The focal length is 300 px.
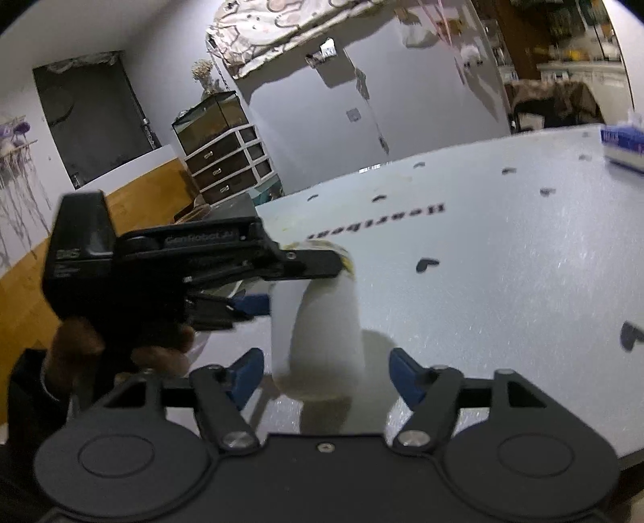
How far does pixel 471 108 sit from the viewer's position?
0.990 meters

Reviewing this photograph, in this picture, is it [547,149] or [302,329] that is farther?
[547,149]

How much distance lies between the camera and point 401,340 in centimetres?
22.2

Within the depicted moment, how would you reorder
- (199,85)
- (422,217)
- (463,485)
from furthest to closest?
(199,85), (422,217), (463,485)

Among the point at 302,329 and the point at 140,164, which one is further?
the point at 140,164

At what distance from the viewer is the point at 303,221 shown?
0.561m

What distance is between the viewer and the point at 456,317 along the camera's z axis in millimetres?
215

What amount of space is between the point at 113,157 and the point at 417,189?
1530mm

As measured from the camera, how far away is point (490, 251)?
0.858 ft

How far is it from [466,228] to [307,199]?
44.1 cm

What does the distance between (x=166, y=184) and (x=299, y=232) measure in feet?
4.253

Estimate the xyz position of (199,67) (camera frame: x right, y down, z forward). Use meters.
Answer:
(-0.607, -0.995, 1.046)

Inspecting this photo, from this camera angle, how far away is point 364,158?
127.1 centimetres

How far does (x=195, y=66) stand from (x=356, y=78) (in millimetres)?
758

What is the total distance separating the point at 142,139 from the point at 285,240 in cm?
150.9

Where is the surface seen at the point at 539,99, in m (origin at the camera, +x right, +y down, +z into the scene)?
(0.854, -0.731, 0.821)

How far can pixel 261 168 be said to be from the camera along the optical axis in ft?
4.245

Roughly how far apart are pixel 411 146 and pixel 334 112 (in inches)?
14.58

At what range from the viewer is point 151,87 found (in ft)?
4.066

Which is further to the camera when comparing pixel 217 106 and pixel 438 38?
pixel 217 106

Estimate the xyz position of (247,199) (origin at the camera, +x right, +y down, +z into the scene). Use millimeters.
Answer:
(-108, -106, 379)

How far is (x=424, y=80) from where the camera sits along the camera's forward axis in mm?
983

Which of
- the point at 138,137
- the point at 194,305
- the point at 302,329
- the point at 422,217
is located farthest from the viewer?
the point at 138,137
